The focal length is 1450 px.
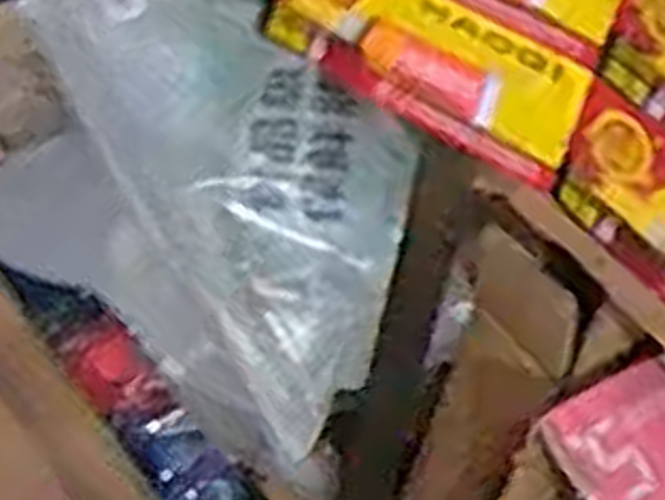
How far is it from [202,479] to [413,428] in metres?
0.295

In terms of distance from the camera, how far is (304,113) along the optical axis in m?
0.681

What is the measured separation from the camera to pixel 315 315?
2.102 ft

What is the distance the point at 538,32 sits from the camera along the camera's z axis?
17.65 inches

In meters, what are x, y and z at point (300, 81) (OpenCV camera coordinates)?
(-0.015, -0.079, 0.683)

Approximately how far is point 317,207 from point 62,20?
163 millimetres

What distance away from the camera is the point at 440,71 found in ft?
1.559

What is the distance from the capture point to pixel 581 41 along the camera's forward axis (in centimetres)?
44.1

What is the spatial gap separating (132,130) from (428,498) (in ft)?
0.761

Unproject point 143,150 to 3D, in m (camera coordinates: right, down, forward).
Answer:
(-0.095, -0.050, 0.722)

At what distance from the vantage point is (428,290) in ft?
1.891

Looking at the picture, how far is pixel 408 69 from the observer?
1.578ft

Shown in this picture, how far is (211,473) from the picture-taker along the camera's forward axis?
0.916m

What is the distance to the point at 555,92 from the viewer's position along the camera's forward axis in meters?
0.454

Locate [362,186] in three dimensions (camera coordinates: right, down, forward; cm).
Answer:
(1.4, -3.0, 69.1)
